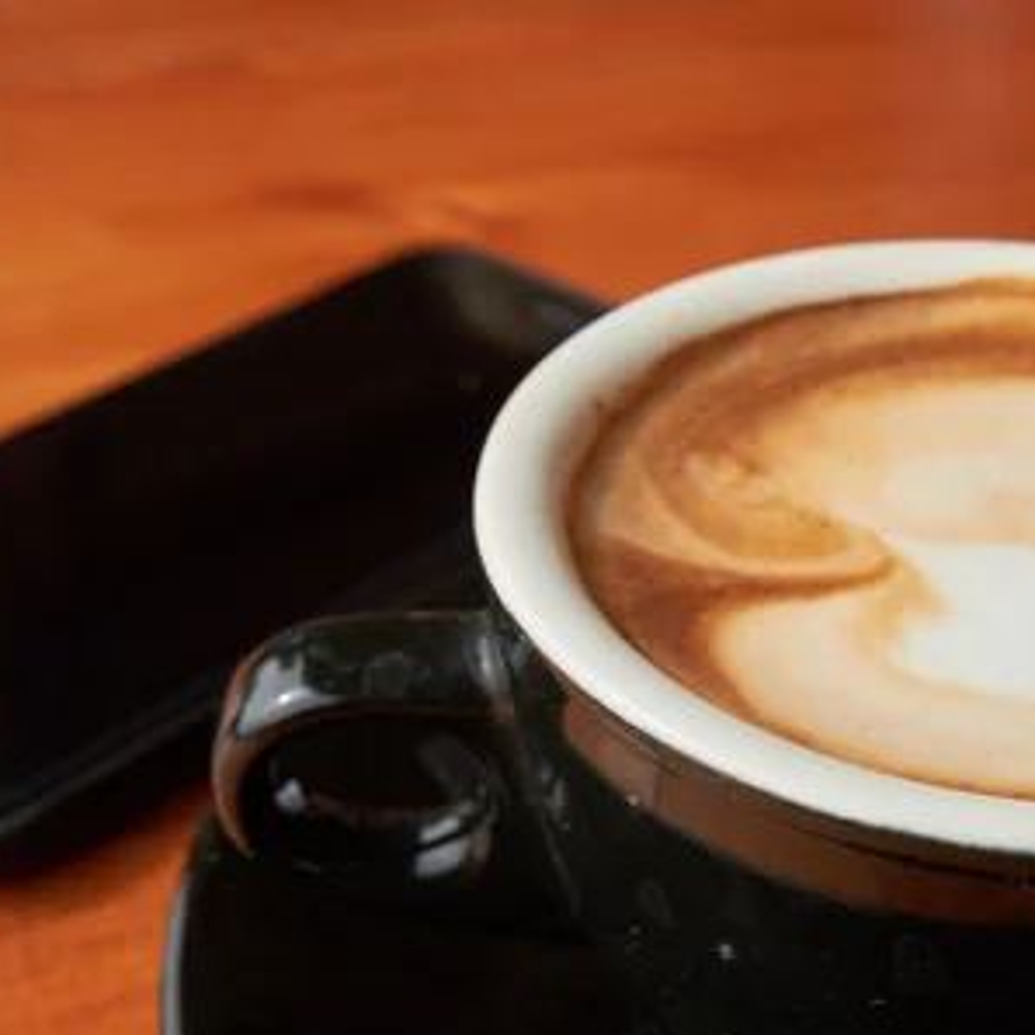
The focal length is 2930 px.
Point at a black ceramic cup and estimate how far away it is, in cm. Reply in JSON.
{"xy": [946, 890], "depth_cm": 22.7}
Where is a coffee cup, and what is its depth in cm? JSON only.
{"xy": [1005, 682], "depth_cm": 25.5}
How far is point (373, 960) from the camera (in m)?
0.28
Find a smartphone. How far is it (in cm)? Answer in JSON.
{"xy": [119, 560], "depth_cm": 34.5}
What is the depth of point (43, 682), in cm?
32.2
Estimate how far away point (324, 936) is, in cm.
28.4
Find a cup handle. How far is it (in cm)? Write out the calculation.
Location: (359, 692)
Opposite edges: (213, 762), (498, 668)
Apparent span = sqrt((498 - 213)^2 + (762 - 668)^2) = 300 px
True span ≈ 2.7 cm
Distance = focal length * true span / apparent span = 2930 * 2.7 / 300 = 26.4 cm
